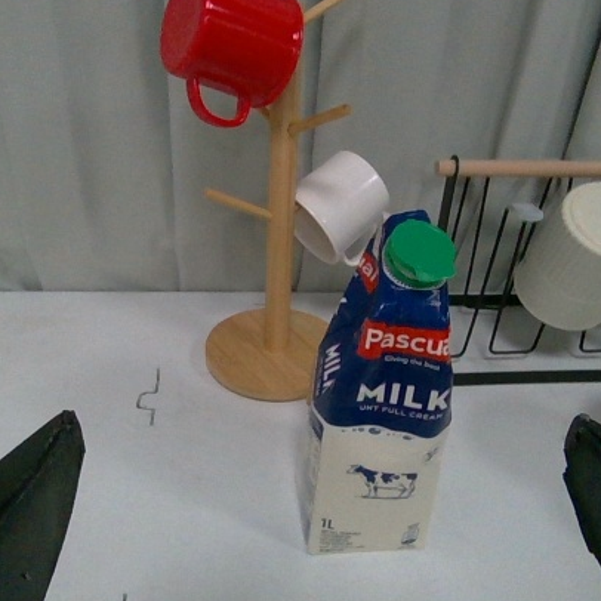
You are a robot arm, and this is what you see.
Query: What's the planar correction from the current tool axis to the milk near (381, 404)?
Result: Right by 5.2 centimeters, down by 12.5 centimeters
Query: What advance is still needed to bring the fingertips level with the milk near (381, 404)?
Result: ~14.9 centimeters
